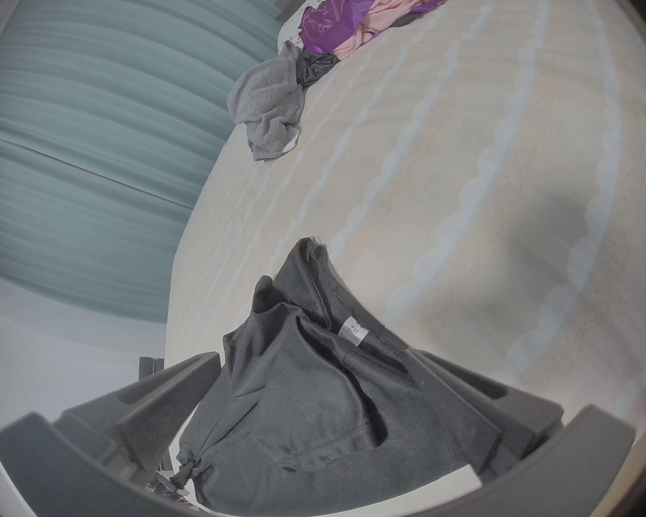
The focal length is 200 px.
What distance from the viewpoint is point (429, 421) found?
0.09 m

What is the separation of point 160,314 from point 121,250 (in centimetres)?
99.0

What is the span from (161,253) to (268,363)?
6.188ft

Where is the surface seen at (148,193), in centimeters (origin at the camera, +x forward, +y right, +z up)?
(112.4, -128.9, 48.6)

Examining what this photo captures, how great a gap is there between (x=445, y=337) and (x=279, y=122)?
349 mm

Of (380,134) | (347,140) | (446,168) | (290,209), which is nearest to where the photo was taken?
(446,168)

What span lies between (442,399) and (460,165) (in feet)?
0.46

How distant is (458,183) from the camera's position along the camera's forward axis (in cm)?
11.9

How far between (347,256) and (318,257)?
28mm

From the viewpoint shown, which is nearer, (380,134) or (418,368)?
(418,368)

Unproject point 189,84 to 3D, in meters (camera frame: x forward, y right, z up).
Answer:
(0.846, -0.822, 1.105)

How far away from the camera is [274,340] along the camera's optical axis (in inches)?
7.18

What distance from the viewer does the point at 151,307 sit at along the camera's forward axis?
5.700ft

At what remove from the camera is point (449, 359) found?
0.10 metres

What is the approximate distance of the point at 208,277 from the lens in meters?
0.44

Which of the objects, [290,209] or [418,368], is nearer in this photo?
[418,368]

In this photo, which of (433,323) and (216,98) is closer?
(433,323)

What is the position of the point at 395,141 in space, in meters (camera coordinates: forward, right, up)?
(0.164, 0.067, 0.106)

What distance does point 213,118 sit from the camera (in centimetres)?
106.1

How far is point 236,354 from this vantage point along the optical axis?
0.22 m

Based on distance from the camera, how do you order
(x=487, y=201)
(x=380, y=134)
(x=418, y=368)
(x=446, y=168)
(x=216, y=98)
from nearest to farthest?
(x=418, y=368), (x=487, y=201), (x=446, y=168), (x=380, y=134), (x=216, y=98)

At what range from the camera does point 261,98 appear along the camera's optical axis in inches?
11.24

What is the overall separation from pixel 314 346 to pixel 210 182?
1028 mm
